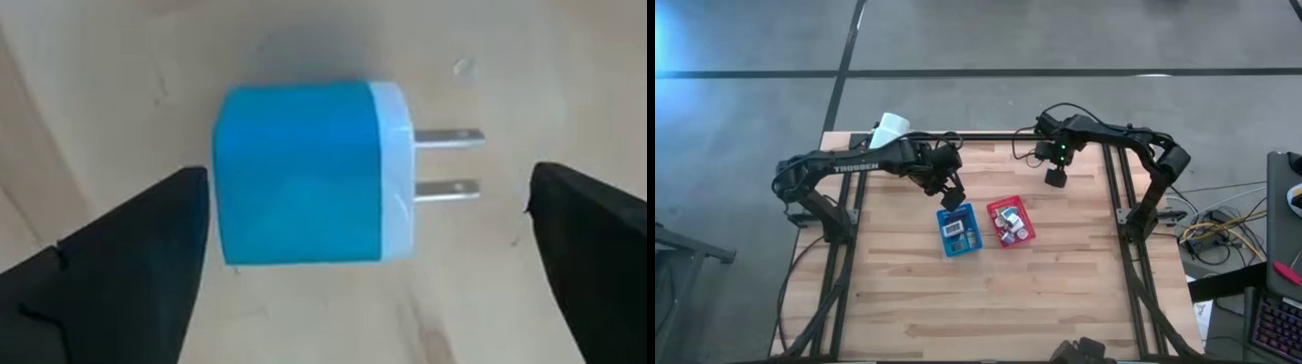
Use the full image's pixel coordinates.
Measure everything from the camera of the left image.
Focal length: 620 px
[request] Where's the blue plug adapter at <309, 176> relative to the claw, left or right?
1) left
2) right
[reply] 1
